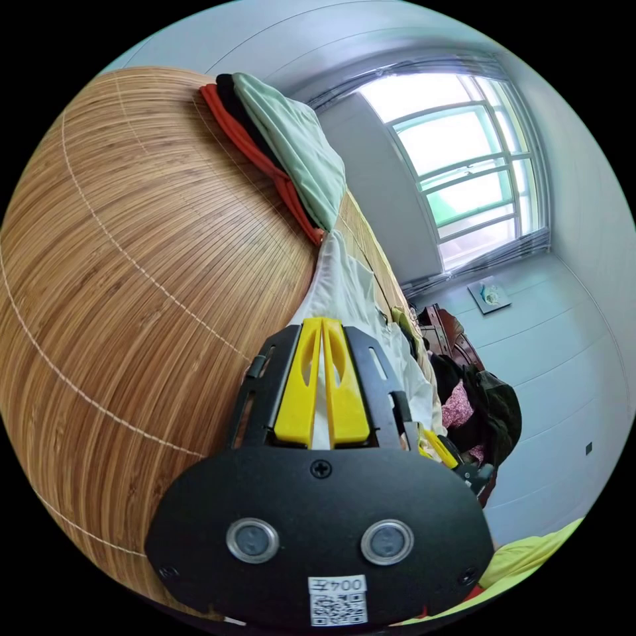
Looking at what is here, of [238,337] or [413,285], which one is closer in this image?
[238,337]

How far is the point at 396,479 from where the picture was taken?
4.2 cm

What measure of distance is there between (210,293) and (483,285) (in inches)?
122.99

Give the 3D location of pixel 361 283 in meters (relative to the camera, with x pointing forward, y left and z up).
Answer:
(0.413, -0.091, 0.093)

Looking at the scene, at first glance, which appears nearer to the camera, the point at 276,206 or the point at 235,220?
the point at 235,220

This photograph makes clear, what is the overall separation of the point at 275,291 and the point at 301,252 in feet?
0.33

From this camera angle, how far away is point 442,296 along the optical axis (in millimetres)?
2442

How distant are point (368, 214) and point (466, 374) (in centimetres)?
193.8

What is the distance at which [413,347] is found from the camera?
0.68m

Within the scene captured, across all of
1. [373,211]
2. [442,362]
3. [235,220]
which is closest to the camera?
[235,220]

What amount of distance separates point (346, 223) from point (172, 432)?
67.3cm

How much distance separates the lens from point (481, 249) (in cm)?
202.4

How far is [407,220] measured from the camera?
1.92 metres

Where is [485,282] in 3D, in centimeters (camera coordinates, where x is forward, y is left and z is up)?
(203.7, -238.1, 61.1)

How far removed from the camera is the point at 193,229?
0.370ft

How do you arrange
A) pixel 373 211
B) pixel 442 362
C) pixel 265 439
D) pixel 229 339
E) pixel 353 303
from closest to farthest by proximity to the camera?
pixel 265 439, pixel 229 339, pixel 353 303, pixel 442 362, pixel 373 211

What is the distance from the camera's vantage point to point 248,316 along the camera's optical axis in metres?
0.14

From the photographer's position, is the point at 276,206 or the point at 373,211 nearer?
the point at 276,206

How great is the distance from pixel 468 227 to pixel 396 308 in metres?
2.26

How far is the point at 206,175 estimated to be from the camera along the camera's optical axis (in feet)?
0.43

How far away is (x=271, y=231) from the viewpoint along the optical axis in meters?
0.20

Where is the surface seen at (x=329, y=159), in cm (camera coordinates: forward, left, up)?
(34.6, -2.0, 39.5)

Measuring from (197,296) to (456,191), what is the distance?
2767 millimetres
